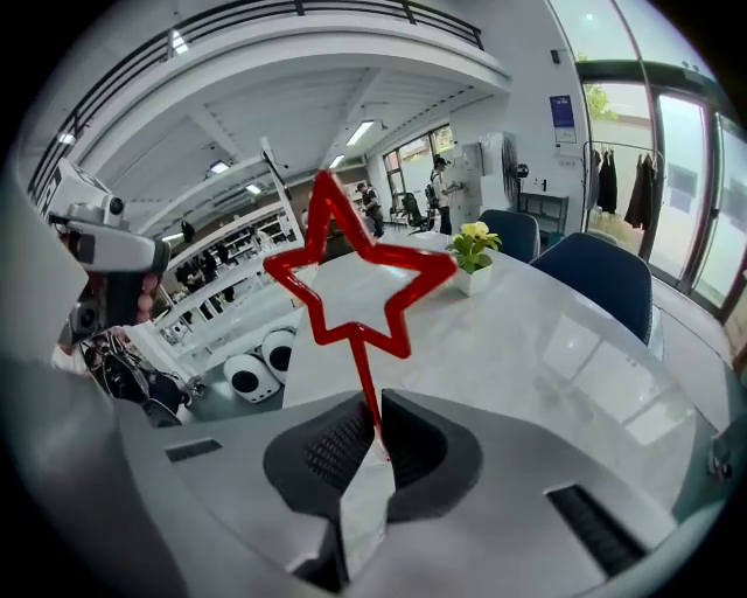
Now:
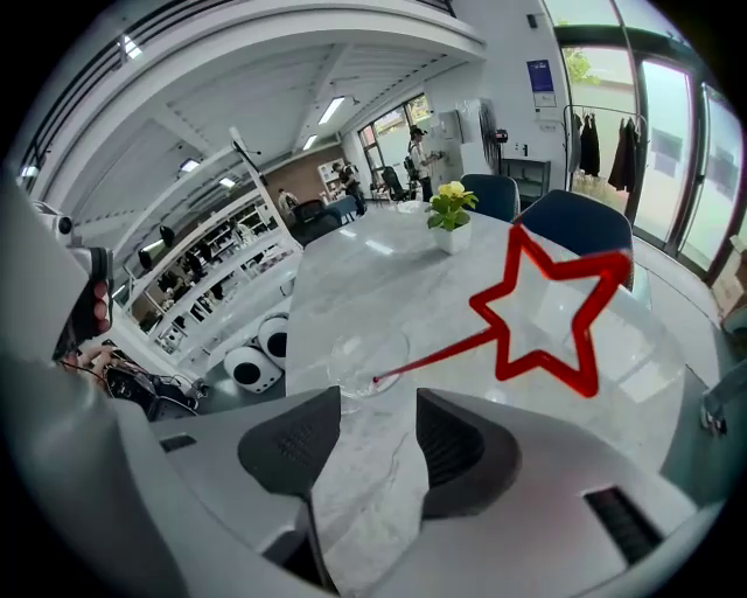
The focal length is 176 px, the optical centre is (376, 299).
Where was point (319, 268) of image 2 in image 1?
[333, 289]
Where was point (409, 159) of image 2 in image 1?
[430, 187]
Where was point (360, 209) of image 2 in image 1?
[377, 231]
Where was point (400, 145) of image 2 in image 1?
[423, 173]
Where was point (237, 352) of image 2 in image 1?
[239, 358]
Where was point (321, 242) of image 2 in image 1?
[337, 263]
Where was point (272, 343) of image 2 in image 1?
[275, 356]
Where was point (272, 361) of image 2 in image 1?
[272, 373]
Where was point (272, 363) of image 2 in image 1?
[272, 376]
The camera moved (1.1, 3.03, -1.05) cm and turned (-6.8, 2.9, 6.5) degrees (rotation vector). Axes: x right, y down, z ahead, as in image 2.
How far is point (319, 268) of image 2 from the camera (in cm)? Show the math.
Same point in image 1: (333, 289)
Lens distortion: small
Corrected for the turn = (333, 289) rotated by (6.8, -2.9, -6.5) degrees = (321, 273)
Disparity in y = 273 - 268 = 5 px, too small to triangulate
Depth ~ 63.5 cm
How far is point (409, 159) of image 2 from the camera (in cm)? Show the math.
Same point in image 1: (430, 187)
Lens distortion: too large to triangulate
Depth ~ 276.2 cm
